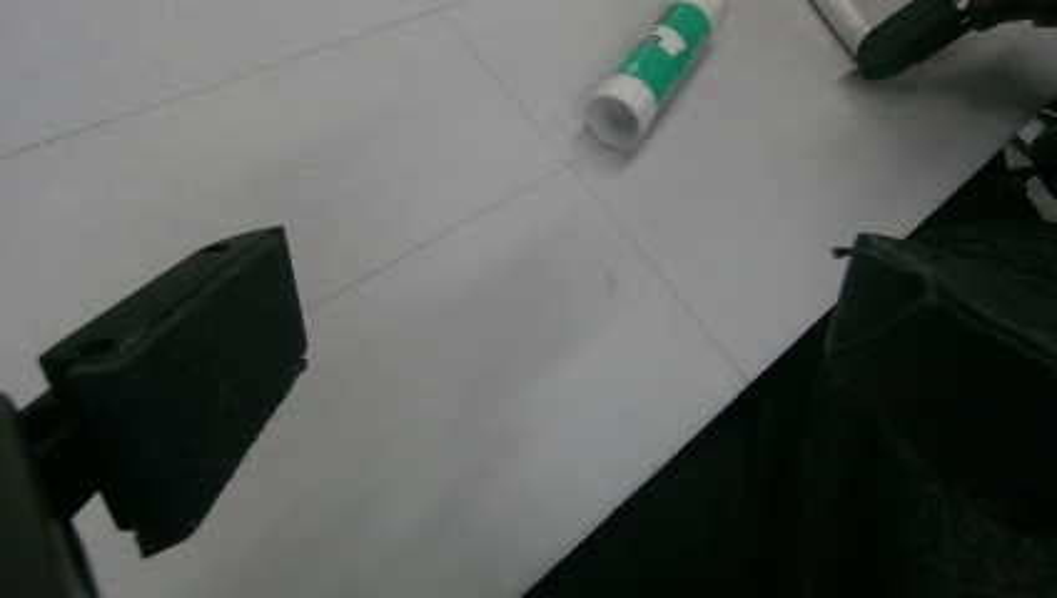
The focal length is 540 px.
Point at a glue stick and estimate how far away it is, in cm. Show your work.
Pixel: (631, 93)
Edges: (635, 49), (678, 82)
Size in pixels = √((678 - 635)² + (82 - 49)²) = 54 px
Physical size ≈ 2.2 cm
Distance = focal length × physical size / size in pixels = 540 × 2.2 / 54 = 22.0 cm
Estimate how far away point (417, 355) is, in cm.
17.2
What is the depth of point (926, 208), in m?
0.253
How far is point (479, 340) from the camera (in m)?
0.179
